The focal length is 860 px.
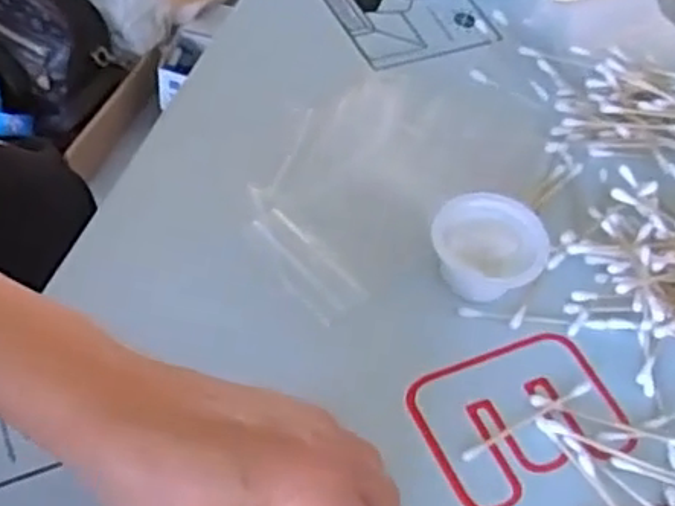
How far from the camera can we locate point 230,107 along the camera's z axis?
1.568ft

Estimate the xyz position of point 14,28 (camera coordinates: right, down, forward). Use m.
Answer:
(-0.366, -0.253, 0.979)

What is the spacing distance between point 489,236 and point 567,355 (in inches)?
2.64

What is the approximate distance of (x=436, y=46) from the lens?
0.54 metres

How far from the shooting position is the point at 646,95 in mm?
508

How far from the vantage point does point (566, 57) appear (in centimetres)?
52.8

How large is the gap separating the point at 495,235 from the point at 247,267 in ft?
0.40

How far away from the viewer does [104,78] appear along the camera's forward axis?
1.00 meters

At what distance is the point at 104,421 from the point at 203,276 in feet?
0.50

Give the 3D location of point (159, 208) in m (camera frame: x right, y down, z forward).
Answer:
(-0.089, -0.022, 0.429)

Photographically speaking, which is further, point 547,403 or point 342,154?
point 342,154

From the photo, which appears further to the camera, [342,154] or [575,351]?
[342,154]

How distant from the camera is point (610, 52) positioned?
529mm

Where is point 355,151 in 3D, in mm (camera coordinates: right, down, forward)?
(9, -53, 469)

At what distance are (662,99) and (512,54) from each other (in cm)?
8.9

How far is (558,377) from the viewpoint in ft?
1.32

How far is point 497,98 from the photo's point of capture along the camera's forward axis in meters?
0.51

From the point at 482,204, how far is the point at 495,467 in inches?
5.02

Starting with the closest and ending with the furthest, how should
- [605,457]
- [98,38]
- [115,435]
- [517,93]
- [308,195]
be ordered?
[115,435] → [605,457] → [308,195] → [517,93] → [98,38]

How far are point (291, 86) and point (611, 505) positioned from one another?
27.9cm

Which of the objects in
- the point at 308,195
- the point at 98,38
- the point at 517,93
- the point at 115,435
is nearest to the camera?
the point at 115,435

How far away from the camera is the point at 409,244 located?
441 mm

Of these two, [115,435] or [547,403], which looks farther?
[547,403]
